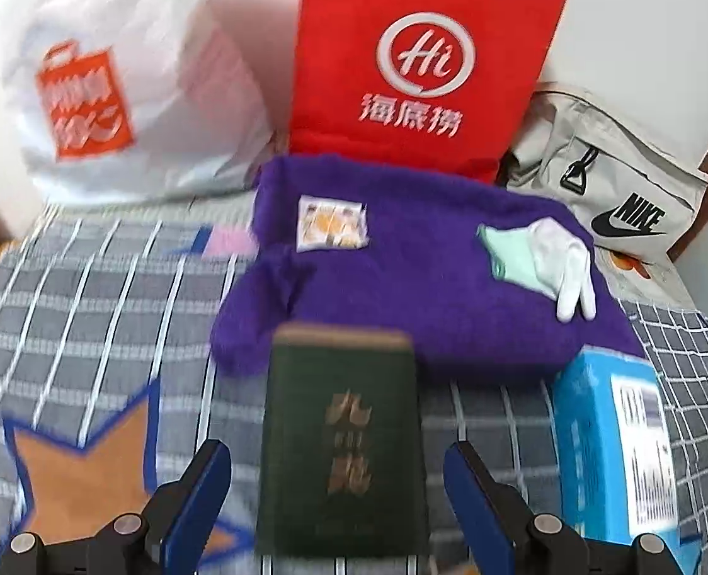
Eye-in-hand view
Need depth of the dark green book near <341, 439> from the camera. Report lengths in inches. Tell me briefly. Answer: I'd say 6.6 in.
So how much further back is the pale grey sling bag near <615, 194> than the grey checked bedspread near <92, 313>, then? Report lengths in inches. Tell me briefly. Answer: It's 5.2 in farther away.
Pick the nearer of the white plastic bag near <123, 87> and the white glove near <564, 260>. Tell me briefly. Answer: The white plastic bag is in front.
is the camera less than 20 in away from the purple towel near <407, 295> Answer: yes
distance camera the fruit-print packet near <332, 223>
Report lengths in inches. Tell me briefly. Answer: Its depth is about 13.4 in.
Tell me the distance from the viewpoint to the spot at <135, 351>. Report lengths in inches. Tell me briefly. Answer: The spot at <135, 351> sits about 9.3 in away.
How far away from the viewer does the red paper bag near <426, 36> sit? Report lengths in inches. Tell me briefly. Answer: The camera is 11.1 in from the red paper bag near <426, 36>.
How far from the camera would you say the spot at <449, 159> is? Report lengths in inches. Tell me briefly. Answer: 15.0 in, roughly.
